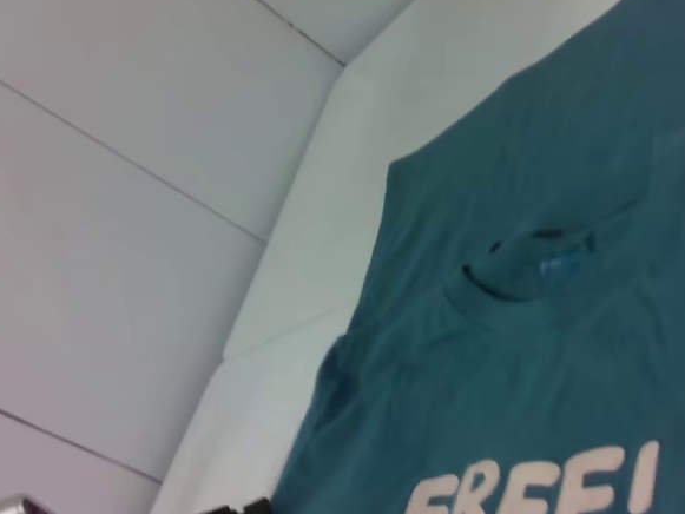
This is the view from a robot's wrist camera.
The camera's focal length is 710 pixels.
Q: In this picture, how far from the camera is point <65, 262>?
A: 946 millimeters
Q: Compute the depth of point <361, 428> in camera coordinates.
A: 562 millimeters
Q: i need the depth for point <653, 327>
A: 373 millimeters
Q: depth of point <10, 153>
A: 935 millimeters
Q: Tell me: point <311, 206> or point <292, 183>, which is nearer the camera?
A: point <311, 206>
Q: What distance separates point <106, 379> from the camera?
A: 941 millimeters
